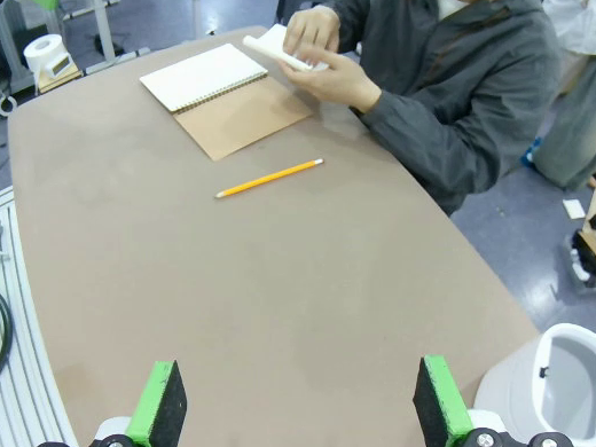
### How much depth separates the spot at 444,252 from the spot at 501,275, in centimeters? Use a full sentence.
The range offset of the spot at 501,275 beyond the spot at 444,252 is 103.3 cm.

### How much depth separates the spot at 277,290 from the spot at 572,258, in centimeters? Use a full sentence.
The range offset of the spot at 572,258 beyond the spot at 277,290 is 108.2 cm.

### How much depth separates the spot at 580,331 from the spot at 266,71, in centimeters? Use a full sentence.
The range offset of the spot at 266,71 beyond the spot at 580,331 is 40.8 cm.

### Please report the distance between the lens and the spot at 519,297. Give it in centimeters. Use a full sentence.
Along the camera's viewing axis, the spot at 519,297 is 155.9 cm out.

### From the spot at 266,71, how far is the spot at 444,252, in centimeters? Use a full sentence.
distance from the spot at 266,71 to the spot at 444,252 is roughly 47.8 cm

